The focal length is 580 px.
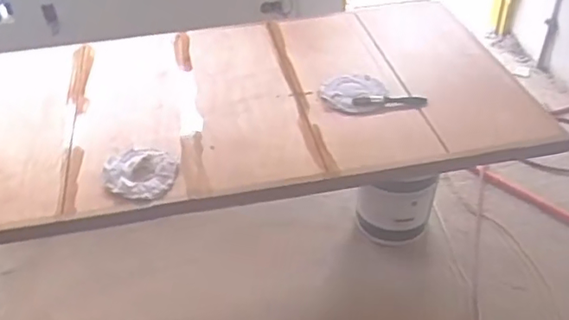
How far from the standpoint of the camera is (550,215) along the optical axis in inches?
72.82

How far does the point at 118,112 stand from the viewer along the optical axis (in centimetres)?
147.3

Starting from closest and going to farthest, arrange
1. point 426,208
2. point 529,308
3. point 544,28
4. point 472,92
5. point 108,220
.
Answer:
point 108,220
point 472,92
point 529,308
point 426,208
point 544,28

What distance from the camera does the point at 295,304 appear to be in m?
1.658

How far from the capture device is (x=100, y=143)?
143.9 cm

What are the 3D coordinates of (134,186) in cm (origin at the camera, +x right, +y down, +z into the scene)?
(-32.7, 5.7, 125.9)

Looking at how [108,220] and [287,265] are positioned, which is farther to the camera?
[287,265]

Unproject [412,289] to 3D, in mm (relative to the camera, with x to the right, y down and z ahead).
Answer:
(365, 368, 1644)

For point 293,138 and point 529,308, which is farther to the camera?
point 529,308

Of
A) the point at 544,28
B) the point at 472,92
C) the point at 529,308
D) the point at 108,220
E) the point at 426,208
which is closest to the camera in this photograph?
the point at 108,220

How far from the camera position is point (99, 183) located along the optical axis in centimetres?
126.3

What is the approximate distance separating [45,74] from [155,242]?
0.596m

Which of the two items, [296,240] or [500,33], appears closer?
[296,240]

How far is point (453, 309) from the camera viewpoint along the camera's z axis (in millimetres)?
1606

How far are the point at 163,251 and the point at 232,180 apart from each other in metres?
0.655

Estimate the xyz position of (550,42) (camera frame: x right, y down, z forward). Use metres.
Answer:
(0.962, -0.424, 2.089)

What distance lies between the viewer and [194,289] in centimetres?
166.6

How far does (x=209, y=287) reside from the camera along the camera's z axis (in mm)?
1671

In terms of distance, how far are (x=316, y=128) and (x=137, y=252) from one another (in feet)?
2.542

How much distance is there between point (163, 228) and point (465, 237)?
3.151 ft

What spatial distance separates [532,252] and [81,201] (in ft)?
4.268

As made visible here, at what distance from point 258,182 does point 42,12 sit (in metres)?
1.470

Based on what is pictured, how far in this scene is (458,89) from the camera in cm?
142.9
